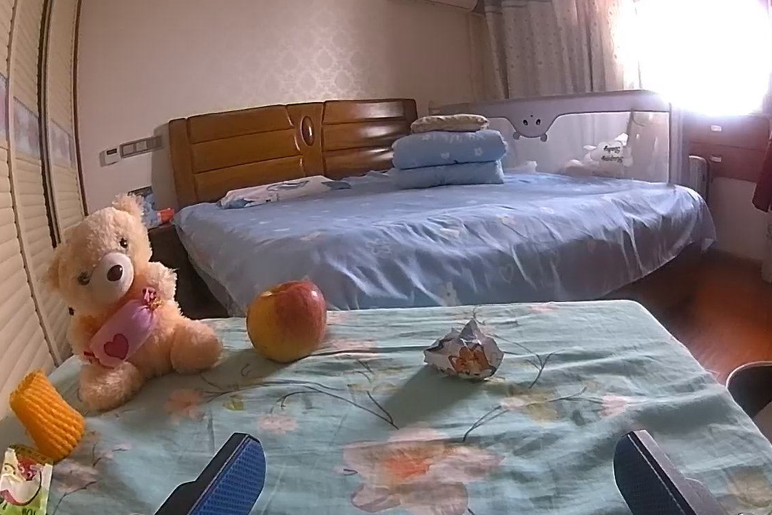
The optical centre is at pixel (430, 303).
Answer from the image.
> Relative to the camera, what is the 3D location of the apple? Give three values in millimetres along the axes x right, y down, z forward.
-157, 5, 413
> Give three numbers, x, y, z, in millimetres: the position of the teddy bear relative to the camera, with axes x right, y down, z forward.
-330, -3, 347
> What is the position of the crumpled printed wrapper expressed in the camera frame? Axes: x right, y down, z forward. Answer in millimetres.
22, 35, 376
